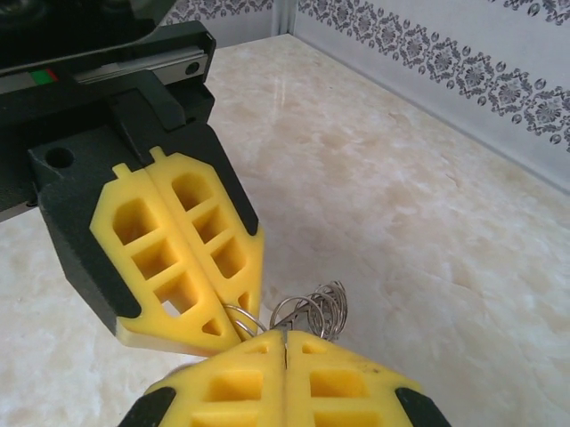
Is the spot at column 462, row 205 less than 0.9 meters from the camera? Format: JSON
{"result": true}
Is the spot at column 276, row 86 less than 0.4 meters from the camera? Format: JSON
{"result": false}
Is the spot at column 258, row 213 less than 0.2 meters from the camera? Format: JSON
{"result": false}
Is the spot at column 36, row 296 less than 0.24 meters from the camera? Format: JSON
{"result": false}
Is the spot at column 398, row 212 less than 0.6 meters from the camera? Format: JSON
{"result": true}
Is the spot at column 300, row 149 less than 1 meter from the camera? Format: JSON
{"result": true}
